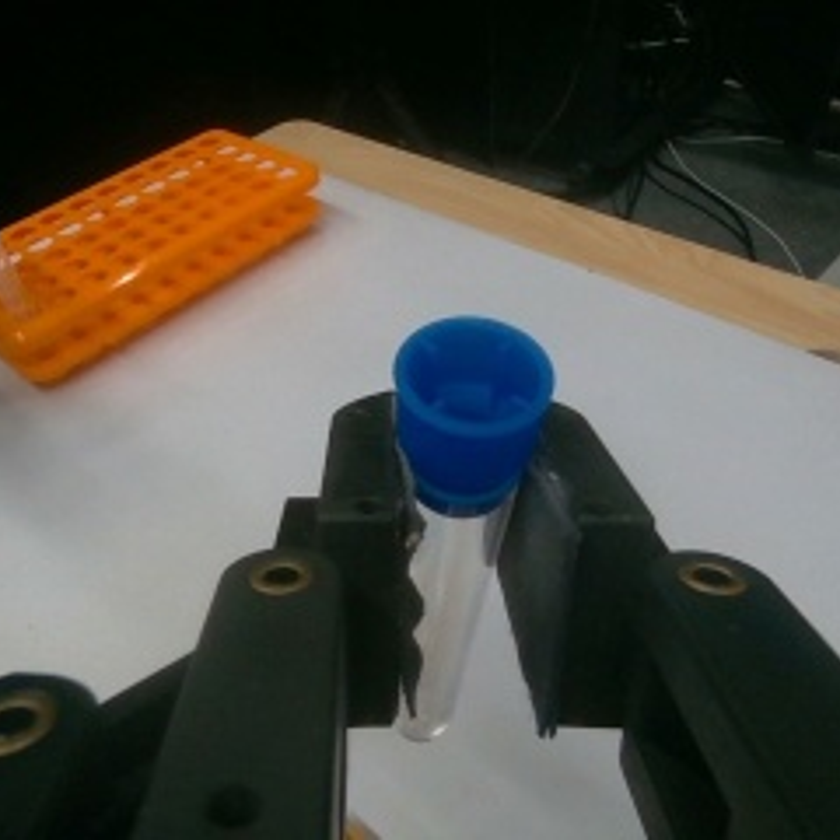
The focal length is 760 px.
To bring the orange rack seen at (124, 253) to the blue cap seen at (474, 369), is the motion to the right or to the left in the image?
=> Right
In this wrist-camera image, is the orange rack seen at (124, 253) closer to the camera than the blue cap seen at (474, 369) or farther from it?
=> Farther
